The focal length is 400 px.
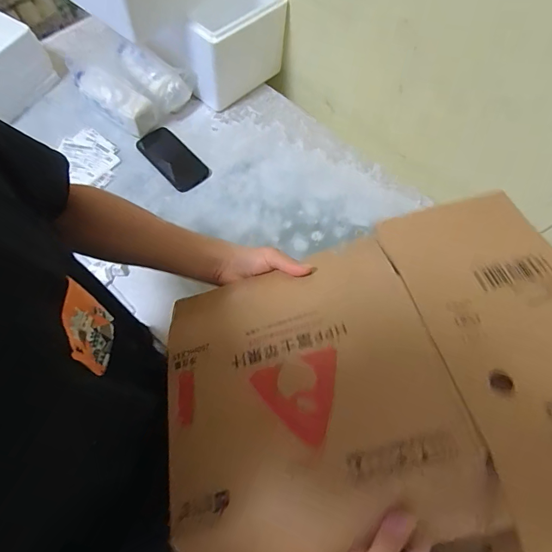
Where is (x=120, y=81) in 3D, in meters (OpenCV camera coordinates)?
(-0.335, -0.416, 0.857)

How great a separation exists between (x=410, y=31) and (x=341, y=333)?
0.695 meters

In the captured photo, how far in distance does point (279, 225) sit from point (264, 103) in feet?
1.104

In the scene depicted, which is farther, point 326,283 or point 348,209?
point 348,209

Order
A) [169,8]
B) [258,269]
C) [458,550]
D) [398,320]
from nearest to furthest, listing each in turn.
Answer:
1. [398,320]
2. [258,269]
3. [169,8]
4. [458,550]

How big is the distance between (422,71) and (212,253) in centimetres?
64.0

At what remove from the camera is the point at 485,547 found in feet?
4.040

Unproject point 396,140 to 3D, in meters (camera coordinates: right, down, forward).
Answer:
(0.283, -0.319, 0.942)

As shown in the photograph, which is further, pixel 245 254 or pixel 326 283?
pixel 245 254

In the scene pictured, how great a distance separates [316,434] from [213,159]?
2.216 feet

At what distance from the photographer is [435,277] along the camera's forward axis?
0.411 metres

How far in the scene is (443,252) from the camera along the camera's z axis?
42.7 centimetres

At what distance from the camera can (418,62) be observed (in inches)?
32.36

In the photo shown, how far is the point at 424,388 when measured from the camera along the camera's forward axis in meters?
0.346

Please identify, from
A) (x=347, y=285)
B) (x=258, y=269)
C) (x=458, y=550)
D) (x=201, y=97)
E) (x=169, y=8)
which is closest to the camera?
(x=347, y=285)

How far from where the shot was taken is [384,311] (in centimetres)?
40.2

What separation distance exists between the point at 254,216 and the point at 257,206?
3.3 cm

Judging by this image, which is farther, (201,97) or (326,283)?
(201,97)

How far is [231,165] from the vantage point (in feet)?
2.861

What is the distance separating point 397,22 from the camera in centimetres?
78.5

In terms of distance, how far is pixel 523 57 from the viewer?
695 millimetres

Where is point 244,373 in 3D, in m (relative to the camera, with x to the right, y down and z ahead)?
(-0.032, 0.099, 0.407)

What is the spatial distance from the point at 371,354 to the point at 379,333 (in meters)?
0.023
